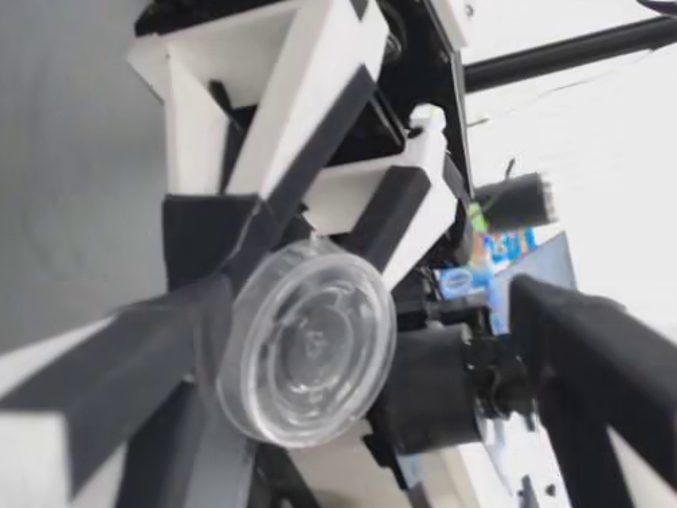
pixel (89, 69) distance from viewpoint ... 0.35 metres
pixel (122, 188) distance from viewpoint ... 0.36 metres
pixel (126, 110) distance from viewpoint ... 0.38 metres
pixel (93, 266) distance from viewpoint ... 0.32 metres
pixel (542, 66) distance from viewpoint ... 0.67 metres
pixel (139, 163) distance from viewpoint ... 0.38 metres
